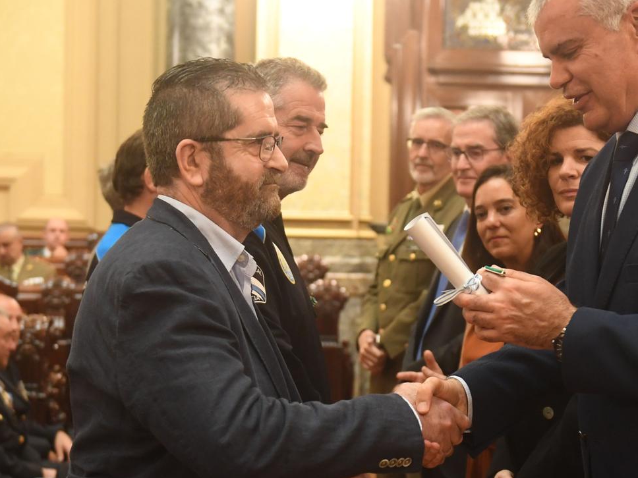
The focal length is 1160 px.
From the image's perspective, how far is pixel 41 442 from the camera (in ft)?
16.5

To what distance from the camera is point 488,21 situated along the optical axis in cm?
860

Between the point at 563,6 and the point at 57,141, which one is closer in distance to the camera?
the point at 563,6

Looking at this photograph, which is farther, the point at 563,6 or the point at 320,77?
the point at 320,77

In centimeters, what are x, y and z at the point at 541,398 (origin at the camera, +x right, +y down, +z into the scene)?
(39, 28, 203)

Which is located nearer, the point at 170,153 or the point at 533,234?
the point at 170,153

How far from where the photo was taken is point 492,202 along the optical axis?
2892mm

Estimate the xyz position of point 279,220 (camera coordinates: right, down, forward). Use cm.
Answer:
(-9, -4, 257)

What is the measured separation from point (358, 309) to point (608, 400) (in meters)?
5.53

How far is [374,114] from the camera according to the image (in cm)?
864

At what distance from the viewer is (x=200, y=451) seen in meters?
1.51

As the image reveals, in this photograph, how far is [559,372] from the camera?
79.2 inches

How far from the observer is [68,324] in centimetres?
559

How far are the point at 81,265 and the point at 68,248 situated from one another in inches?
56.5

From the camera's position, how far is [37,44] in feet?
31.9

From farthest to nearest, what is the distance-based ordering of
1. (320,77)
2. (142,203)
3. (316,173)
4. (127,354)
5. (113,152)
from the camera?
(113,152) > (316,173) > (142,203) > (320,77) > (127,354)

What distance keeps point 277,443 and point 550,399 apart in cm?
88

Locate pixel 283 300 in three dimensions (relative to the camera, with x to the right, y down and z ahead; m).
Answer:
(-0.07, 0.12, 2.27)

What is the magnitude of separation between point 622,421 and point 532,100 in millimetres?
7083

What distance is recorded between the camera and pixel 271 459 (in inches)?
59.8

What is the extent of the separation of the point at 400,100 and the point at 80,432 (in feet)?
23.0

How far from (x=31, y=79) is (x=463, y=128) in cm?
692

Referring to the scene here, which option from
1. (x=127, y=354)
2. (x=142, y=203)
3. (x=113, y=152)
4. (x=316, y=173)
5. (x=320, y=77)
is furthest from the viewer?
(x=113, y=152)
